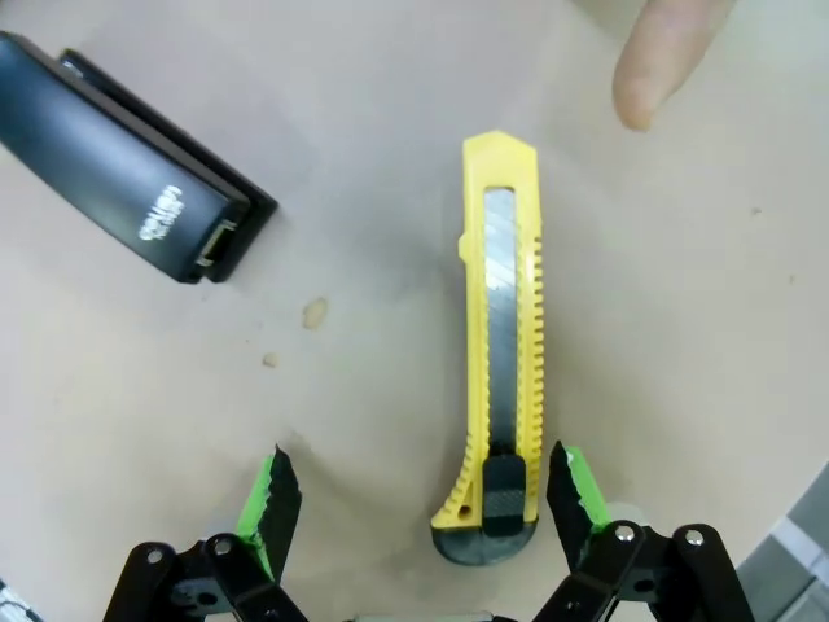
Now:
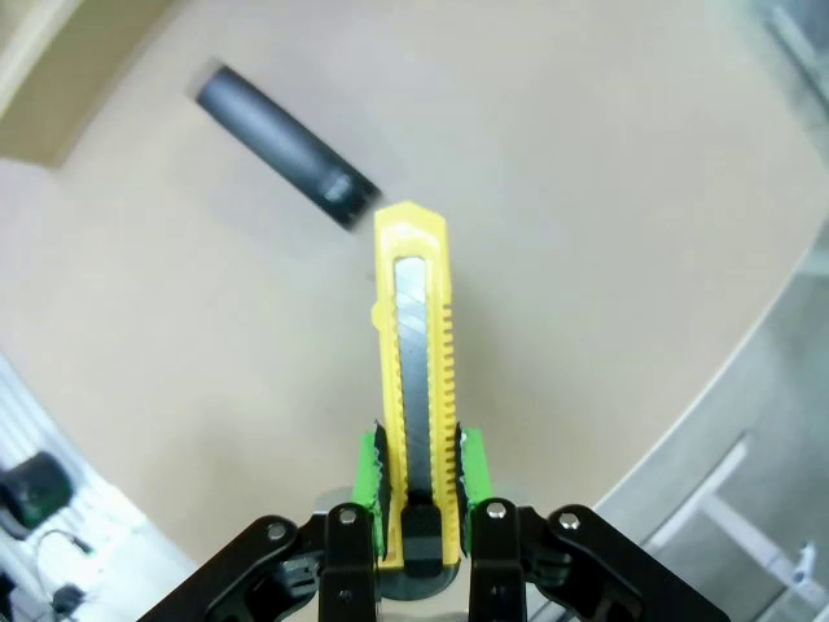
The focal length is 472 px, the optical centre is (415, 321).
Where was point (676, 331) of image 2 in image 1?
[793, 396]
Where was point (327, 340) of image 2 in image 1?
[209, 456]
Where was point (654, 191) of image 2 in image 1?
[769, 160]
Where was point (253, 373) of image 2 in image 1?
[123, 496]
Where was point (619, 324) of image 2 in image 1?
[713, 400]
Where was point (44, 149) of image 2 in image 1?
out of view
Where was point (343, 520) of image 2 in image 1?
on the gripper
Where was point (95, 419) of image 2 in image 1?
out of view
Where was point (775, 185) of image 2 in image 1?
out of view
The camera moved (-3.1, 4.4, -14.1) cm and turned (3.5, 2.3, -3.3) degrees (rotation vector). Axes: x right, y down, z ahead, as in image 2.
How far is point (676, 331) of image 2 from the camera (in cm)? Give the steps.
Match in image 1: (793, 396)
Lens distortion: too large to triangulate
Depth by eye ≈ 29.9 cm
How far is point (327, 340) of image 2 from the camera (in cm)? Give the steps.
Match in image 1: (209, 456)
Lens distortion: too large to triangulate
Depth by eye ≈ 29.7 cm
